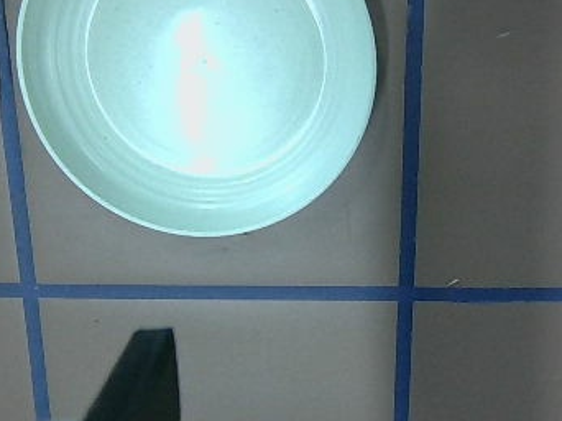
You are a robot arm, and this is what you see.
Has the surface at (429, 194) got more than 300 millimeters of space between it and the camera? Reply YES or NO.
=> YES
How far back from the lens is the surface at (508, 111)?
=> I'd say 441 millimeters.
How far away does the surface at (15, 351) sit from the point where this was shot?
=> Approximately 528 millimeters.
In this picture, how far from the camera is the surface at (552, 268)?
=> It's about 473 millimeters away.
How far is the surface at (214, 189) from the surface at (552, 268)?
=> Best guess: 215 millimeters.
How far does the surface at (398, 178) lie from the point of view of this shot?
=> 461 millimeters from the camera.
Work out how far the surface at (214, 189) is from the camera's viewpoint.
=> Close to 464 millimeters.
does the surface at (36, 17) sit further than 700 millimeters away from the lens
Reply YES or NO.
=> NO
